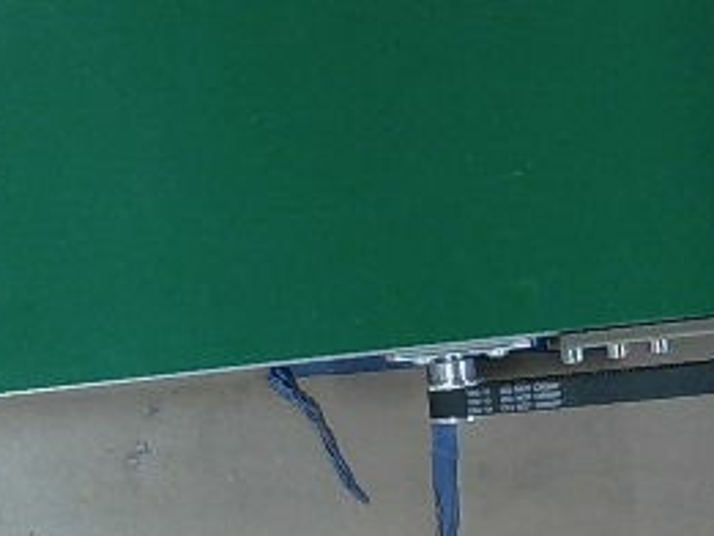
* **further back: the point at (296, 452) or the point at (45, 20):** the point at (296, 452)
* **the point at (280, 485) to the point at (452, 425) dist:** 7.0 cm
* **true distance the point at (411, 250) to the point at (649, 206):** 7.8 cm
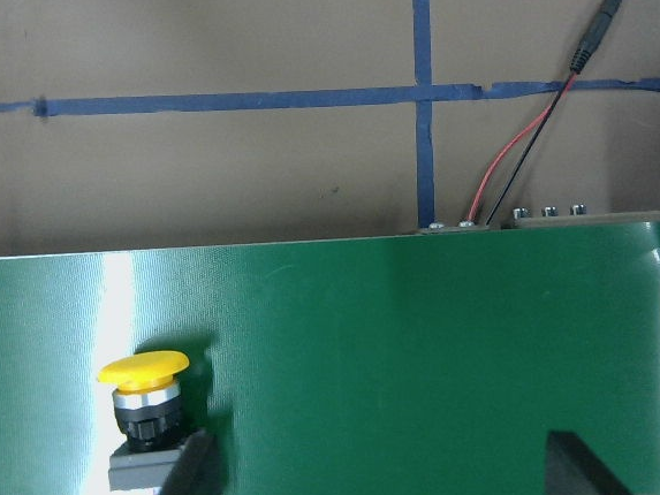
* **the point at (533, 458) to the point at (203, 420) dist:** 16.0 cm
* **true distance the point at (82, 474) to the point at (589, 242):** 26.9 cm
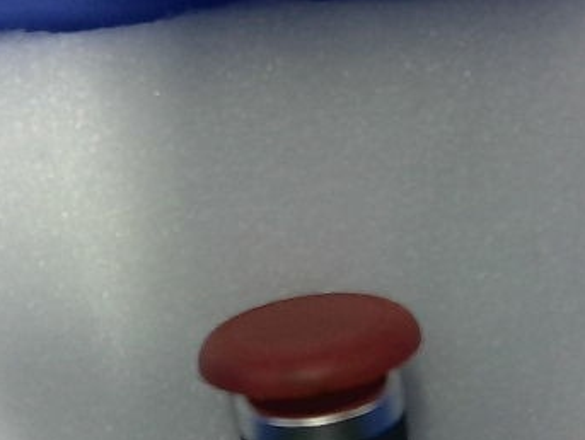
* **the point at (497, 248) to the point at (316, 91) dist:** 5.5 cm
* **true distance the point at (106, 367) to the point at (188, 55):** 7.4 cm
